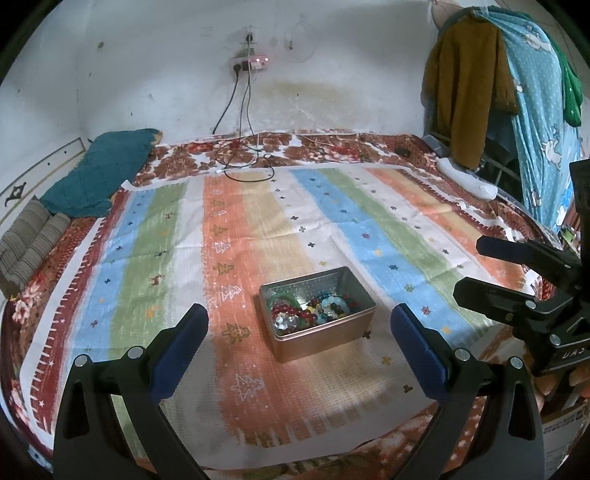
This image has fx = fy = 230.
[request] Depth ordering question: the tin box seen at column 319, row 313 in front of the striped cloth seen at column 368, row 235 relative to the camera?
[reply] Yes
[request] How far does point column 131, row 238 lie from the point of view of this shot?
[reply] Roughly 46.0 cm.
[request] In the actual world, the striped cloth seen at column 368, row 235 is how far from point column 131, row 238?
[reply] 59.2 cm
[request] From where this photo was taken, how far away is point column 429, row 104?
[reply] Its depth is about 110.8 cm.
